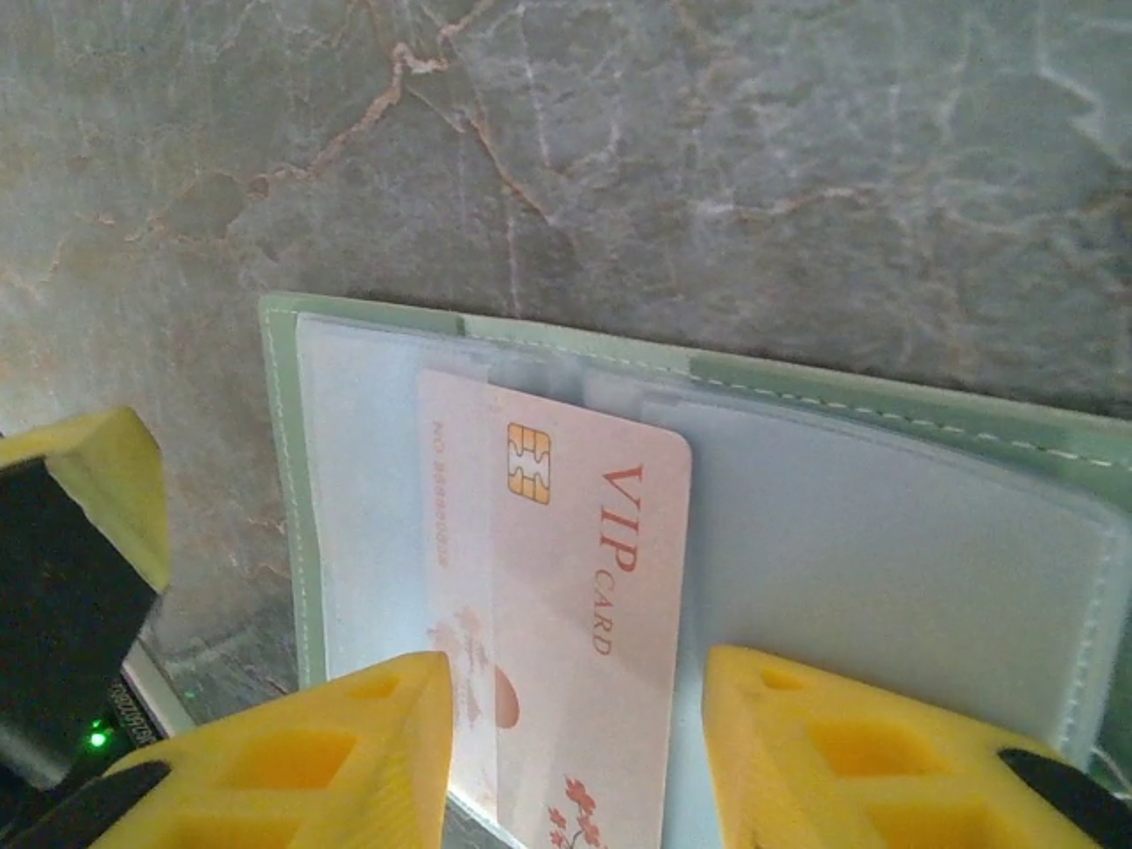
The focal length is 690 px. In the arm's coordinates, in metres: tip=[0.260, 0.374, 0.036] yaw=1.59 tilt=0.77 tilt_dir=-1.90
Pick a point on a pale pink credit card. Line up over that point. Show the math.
Pale pink credit card: pixel (556, 520)
Going straight down, the gripper lands at: (622, 649)
Error right in the picture ≈ -0.012 m
Error up in the picture ≈ 0.017 m
Picture right, in the arm's axes = (cos(yaw), sin(yaw)) = (cos(1.59), sin(1.59)) = (-0.019, 1.000)
Picture up, in the arm's axes = (-sin(yaw), cos(yaw)) = (-1.000, -0.019)
Move = error right · picture right + error up · picture up = -0.012 · (-0.019, 1.000) + 0.017 · (-1.000, -0.019) = (-0.017, -0.012) m
Goal = tip + move = (0.260, 0.374) + (-0.017, -0.012) = (0.243, 0.362) m
Distance to move = √((-0.017)² + (-0.012)²) = 0.021 m
Lined up already (within 0.02 m)? 0.021 ≥ 0.02, so no
